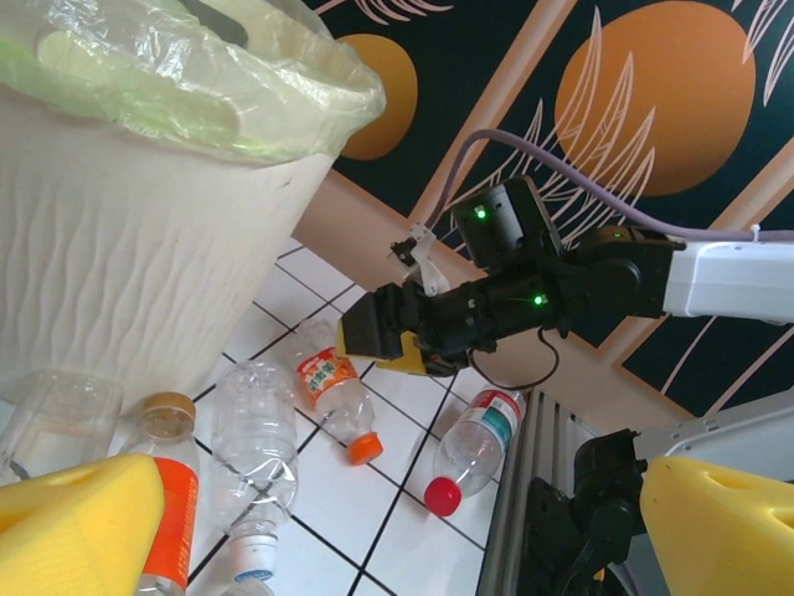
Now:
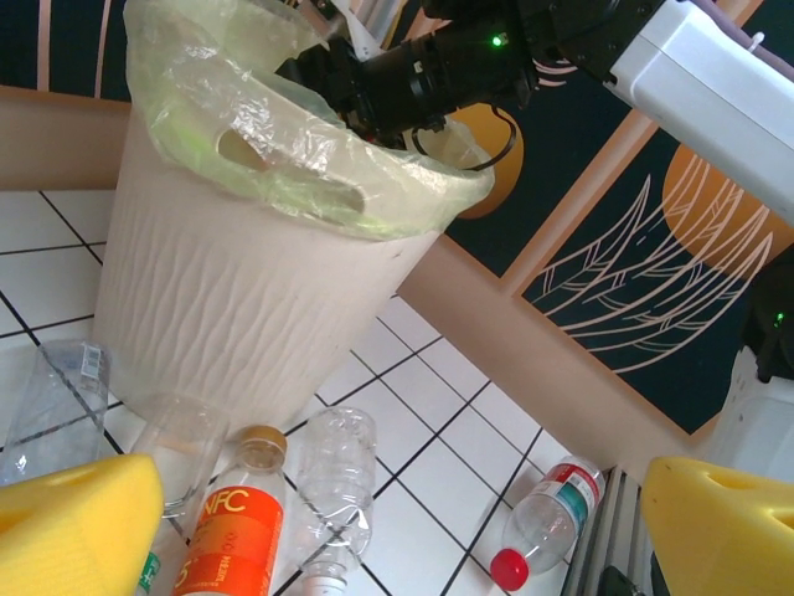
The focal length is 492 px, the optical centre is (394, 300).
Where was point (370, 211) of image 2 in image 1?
[246, 129]
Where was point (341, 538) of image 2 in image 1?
[267, 494]
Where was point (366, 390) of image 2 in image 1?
[280, 344]
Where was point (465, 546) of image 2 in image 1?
[398, 483]
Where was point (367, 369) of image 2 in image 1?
[278, 322]
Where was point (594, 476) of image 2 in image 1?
[515, 397]
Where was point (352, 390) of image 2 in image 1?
[265, 346]
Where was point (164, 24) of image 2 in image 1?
out of view
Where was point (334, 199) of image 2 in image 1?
[200, 115]
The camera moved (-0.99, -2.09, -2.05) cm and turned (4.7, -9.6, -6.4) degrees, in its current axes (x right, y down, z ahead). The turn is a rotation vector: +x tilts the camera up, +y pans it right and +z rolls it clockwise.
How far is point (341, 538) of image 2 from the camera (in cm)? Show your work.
Same point in image 1: (267, 494)
Lens distortion: small
Without the rotation = (267, 494) rotated by (-4.7, 9.6, 6.4) degrees = (326, 524)
Shift in x = 326 − 341 = -15 px
Pixels from centre = 326 − 394 = -68 px
Depth = (focal length × move right − pixels from centre × move ahead) / shift = (492 × (-0.99) − (-68) × (-2.05)) / (-15) = (-487.08 − 139.4) / (-15) = -626.48 / (-15) = 41.8 cm
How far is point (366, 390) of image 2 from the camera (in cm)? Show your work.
Same point in image 1: (280, 344)
Lens distortion: small
Without the rotation = (280, 344) rotated by (-4.7, 9.6, 6.4) degrees = (357, 375)
Shift in y = 375 − 390 = -15 px
Pixels from centre = 375 − 300 = 75 px
Depth = (focal length × move down − pixels from centre × move ahead) / shift = (492 × (-2.09) − 75 × (-2.05)) / (-15) = (-1028.28 − (-153.75)) / (-15) = -874.53 / (-15) = 58.3 cm
